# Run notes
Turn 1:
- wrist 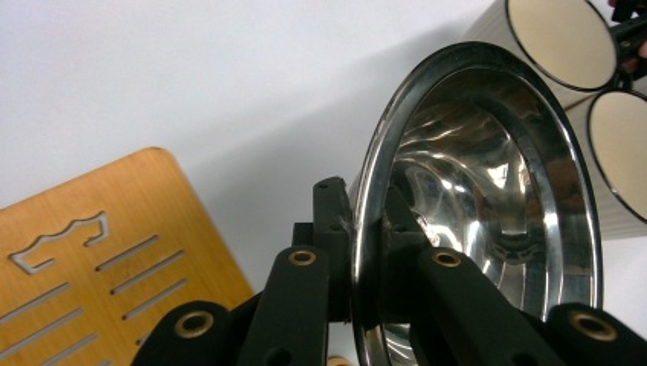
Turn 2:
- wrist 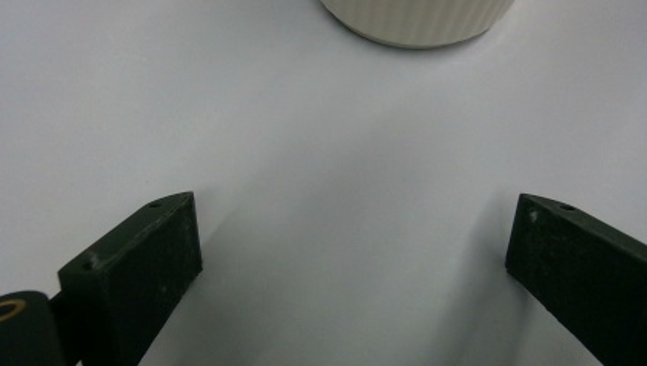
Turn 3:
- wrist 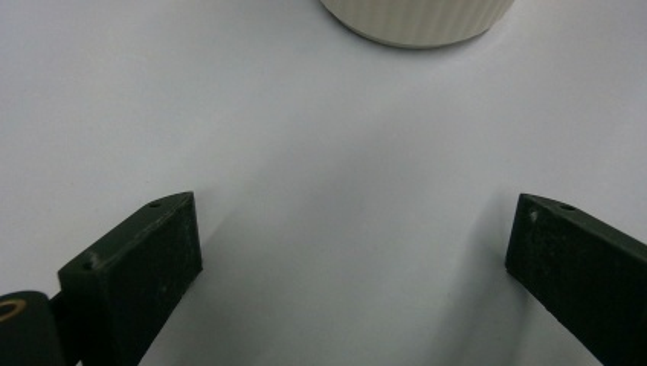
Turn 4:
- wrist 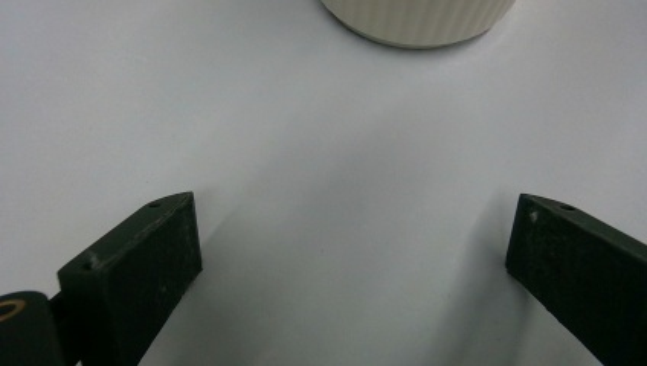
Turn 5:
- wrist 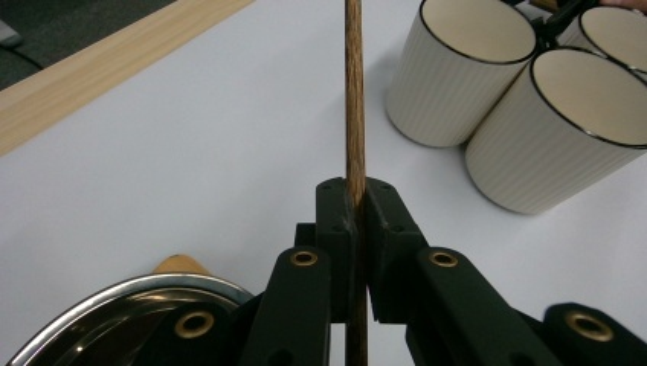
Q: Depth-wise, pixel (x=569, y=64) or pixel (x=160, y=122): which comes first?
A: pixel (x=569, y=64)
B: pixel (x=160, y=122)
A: A
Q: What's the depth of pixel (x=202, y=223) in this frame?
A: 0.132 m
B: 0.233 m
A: B
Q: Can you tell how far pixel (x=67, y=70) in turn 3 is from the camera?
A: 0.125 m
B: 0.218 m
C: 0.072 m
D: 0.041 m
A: A
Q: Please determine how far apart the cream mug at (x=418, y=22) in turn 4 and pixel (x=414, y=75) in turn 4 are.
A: 0.019 m
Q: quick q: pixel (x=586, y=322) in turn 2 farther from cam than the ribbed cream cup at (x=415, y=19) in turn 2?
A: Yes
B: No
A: B
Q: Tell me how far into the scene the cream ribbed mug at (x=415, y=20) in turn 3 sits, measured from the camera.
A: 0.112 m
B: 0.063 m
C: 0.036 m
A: A
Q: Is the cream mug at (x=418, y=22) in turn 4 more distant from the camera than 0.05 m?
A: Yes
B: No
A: A
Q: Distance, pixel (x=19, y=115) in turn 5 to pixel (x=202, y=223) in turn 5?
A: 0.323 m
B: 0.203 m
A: B
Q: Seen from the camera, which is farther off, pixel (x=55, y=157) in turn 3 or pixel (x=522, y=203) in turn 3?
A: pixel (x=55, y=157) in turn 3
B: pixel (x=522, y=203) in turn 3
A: A
